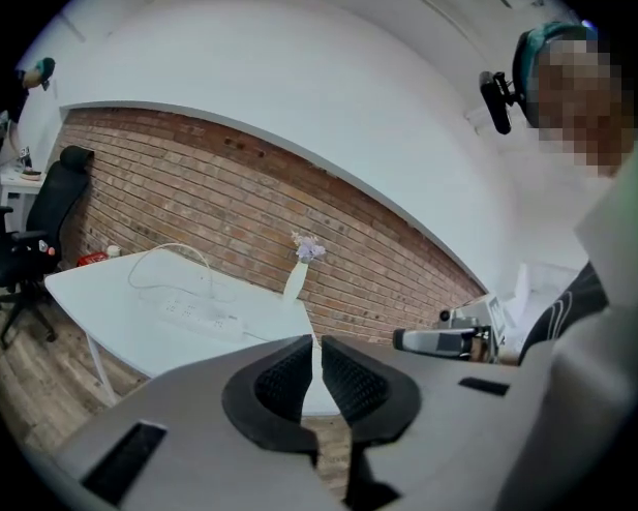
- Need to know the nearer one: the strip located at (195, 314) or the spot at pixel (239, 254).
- The strip located at (195, 314).
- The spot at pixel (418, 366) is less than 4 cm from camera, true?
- No.
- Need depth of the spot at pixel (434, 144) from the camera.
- Around 79.0 cm.
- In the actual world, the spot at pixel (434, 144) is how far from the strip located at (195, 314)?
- Around 151.5 cm.
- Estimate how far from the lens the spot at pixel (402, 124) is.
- Around 71.0 cm.
